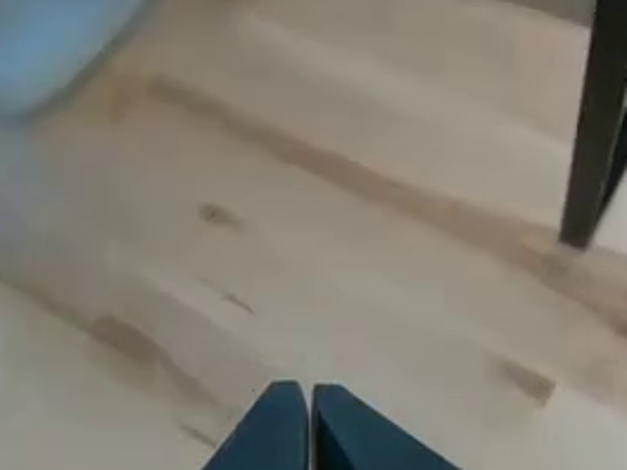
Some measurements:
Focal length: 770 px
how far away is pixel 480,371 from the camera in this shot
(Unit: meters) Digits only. 0.294
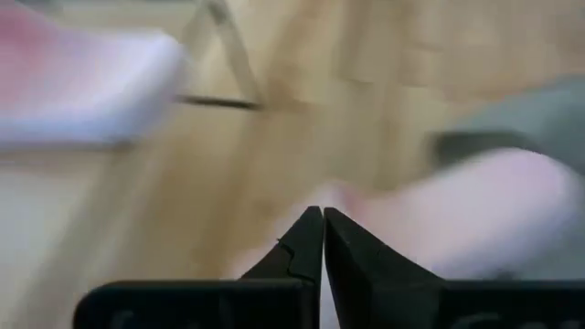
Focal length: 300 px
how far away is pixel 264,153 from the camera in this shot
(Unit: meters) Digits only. 0.394
